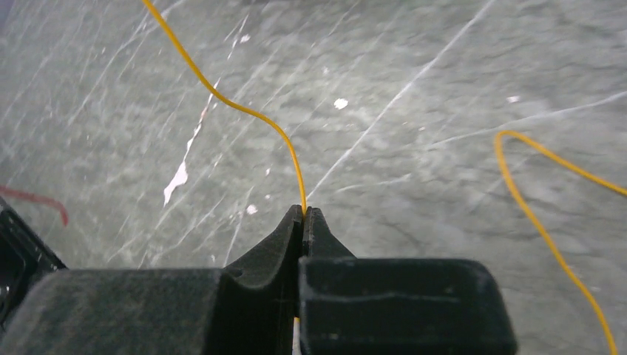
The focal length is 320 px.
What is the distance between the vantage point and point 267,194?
222mm

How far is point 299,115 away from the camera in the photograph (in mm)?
224

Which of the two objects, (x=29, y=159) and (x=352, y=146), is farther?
(x=29, y=159)

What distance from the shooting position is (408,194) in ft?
0.594

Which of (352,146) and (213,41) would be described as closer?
(352,146)

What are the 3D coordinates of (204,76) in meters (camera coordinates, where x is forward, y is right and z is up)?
(0.275, -0.099, 0.085)

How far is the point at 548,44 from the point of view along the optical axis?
166 mm

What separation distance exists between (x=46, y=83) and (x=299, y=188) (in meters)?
0.404

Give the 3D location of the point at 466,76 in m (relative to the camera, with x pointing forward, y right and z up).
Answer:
(0.181, 0.083, 0.056)

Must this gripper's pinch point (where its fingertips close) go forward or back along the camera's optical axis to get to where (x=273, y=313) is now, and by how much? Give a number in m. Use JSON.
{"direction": "back", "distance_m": 0.097}

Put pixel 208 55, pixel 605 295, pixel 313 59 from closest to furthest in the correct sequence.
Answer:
pixel 605 295, pixel 313 59, pixel 208 55

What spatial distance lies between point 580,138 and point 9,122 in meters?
0.608

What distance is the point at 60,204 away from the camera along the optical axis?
332mm

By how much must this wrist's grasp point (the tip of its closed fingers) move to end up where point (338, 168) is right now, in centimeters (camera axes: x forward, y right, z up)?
(5.4, 1.8, 2.4)

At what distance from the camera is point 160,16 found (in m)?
0.318

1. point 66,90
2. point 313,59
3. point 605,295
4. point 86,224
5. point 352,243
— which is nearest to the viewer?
point 605,295

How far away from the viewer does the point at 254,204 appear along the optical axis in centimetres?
22.5

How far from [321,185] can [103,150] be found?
24.7 centimetres

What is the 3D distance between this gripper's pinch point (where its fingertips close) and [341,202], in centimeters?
5.2

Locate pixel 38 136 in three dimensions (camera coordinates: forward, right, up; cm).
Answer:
(38.3, -34.0, 4.8)

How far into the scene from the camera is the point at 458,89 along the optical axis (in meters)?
0.181

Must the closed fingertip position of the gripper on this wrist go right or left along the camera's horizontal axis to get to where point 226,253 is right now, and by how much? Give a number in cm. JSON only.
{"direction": "left", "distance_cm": 6.0}

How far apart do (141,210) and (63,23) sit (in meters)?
0.323

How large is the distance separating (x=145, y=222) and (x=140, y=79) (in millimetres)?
145

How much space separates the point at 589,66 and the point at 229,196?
0.740ft

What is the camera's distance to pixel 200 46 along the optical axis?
11.24 inches

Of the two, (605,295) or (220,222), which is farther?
(220,222)
